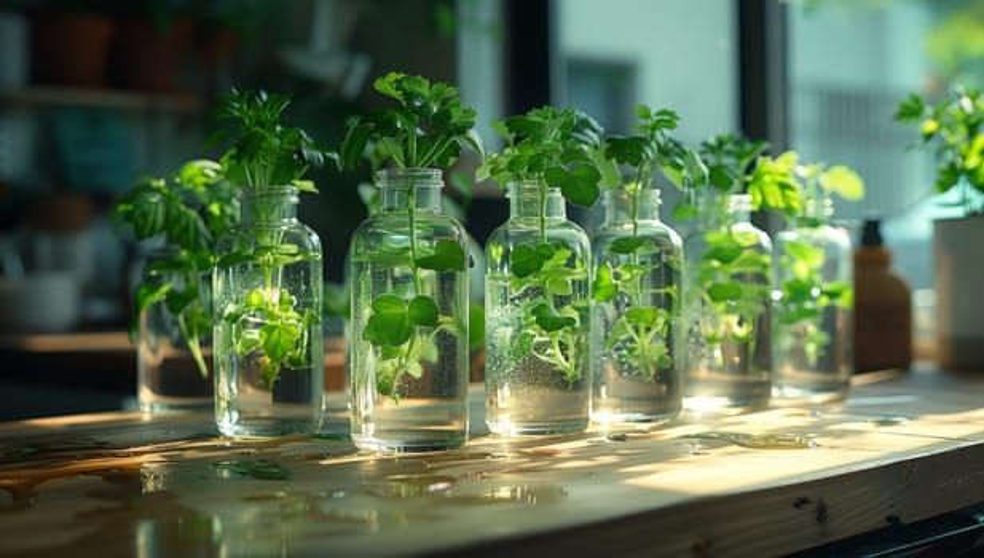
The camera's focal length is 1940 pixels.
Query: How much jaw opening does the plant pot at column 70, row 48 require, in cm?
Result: Just about 11.5 cm.
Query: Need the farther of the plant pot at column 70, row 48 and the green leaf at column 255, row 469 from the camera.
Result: Probably the plant pot.
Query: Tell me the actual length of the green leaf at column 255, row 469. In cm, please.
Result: My estimate is 4.0 cm.
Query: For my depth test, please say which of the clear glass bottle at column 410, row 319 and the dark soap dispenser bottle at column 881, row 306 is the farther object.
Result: I'd go with the dark soap dispenser bottle.
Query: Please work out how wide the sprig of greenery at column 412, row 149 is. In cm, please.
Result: Somewhere near 7.5 cm.
